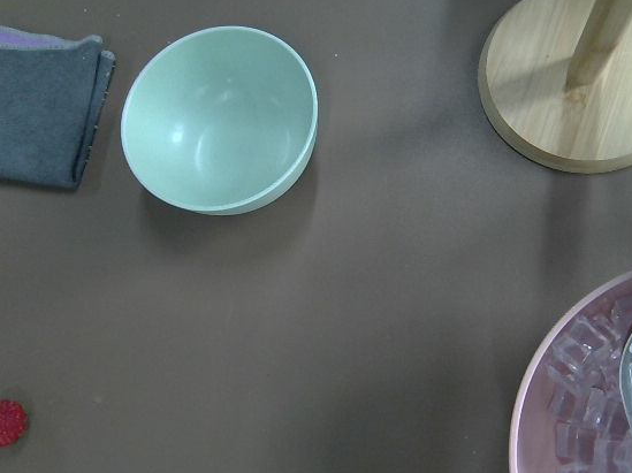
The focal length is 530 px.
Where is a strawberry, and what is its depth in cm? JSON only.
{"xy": [12, 410], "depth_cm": 36.7}
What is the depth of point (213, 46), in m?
0.375
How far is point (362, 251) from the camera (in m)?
0.382
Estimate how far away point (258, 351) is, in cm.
37.5
